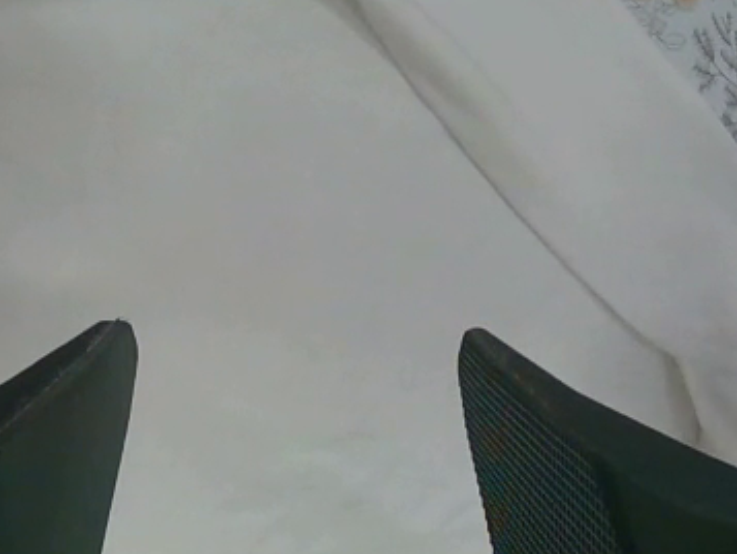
| camera-nearest of the surface at (x=170, y=27) and the surface at (x=517, y=459) | surface at (x=517, y=459) |
| estimated 3D distance, the surface at (x=517, y=459) to the surface at (x=477, y=267) (inches) | 9.3 |
| camera range to the surface at (x=477, y=267) (inches) | 13.6 |
| Euclidean distance the surface at (x=170, y=27) to the surface at (x=23, y=495) (inches) | 7.3 |
| depth offset the surface at (x=347, y=1) relative to the surface at (x=52, y=517) (inches) | 7.3 |
| viewer distance to the surface at (x=244, y=389) (inches) | 11.0 |
